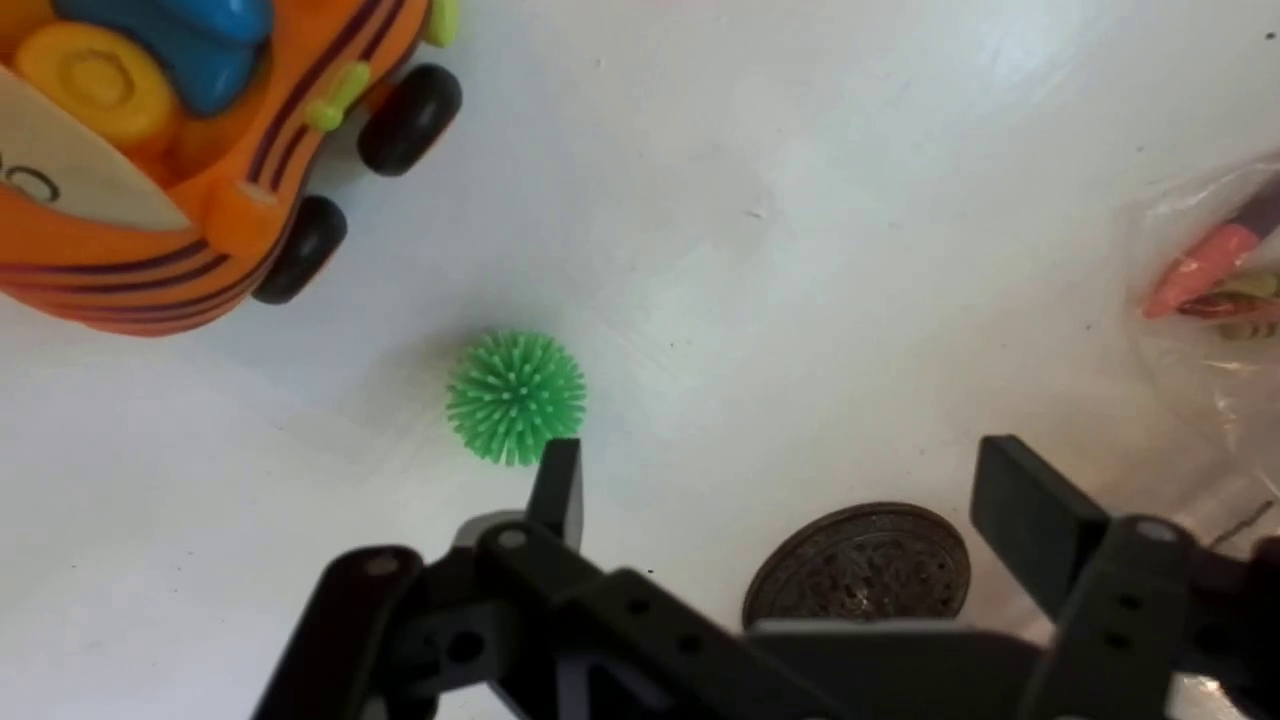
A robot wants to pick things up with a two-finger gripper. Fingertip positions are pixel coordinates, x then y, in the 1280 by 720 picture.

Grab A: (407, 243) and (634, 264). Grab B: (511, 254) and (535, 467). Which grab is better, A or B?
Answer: B

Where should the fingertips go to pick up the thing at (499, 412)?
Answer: [[446, 438], [585, 306]]

